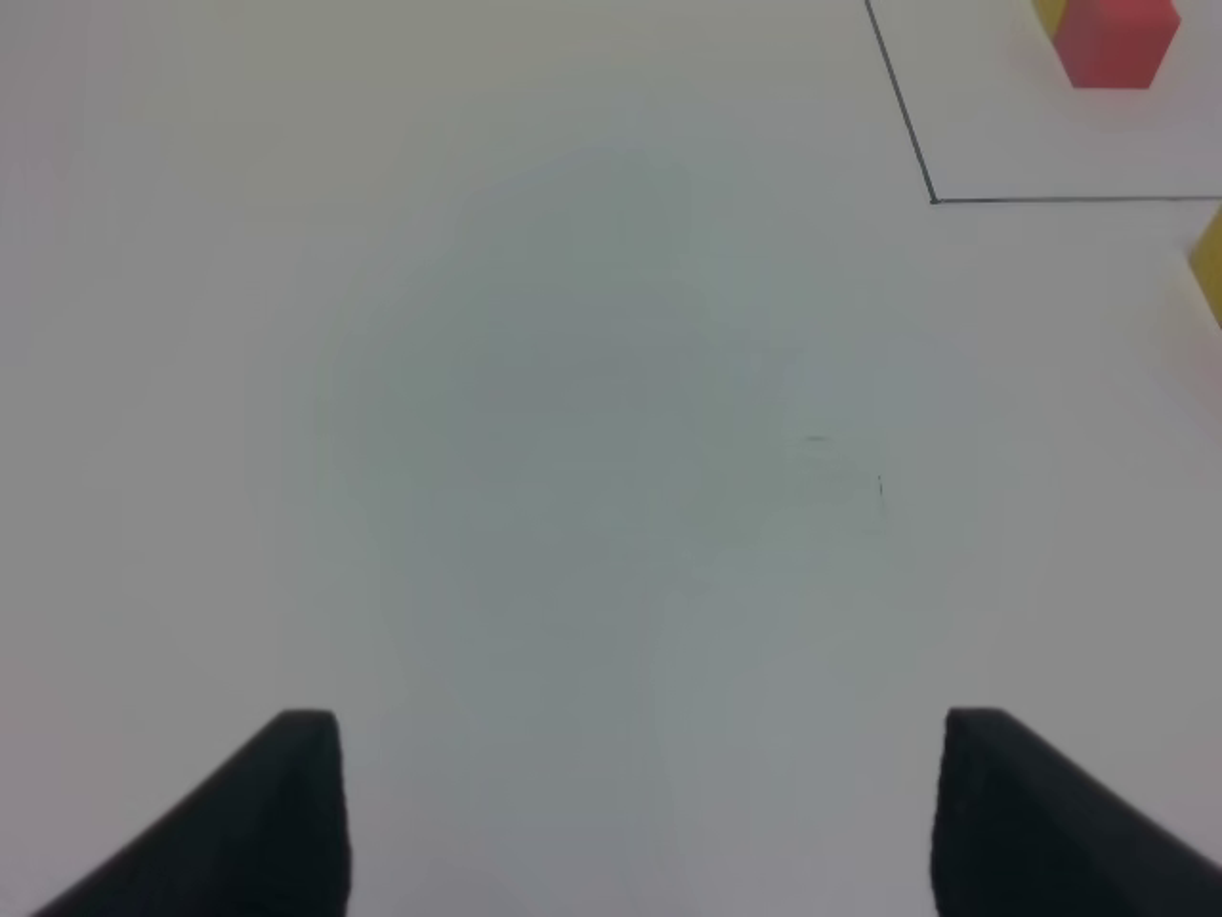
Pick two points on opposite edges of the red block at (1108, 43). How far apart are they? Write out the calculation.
True size ≈ 5.3 cm
Opposite edges: (1054, 43), (1169, 43)
Size in the image = 1169 - 1054 = 115 px
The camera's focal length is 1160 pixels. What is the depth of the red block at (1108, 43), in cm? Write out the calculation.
Depth = focal length × true size / size in the image = 1160 × 5.3 / 115 = 53.5 cm
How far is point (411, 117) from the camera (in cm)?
53.1
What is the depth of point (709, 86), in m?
0.552
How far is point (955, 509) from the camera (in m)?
0.416
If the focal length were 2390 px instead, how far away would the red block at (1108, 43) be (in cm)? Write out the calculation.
Depth = focal length × true size / size in the image = 2390 × 5.3 / 115 = 110.1 cm
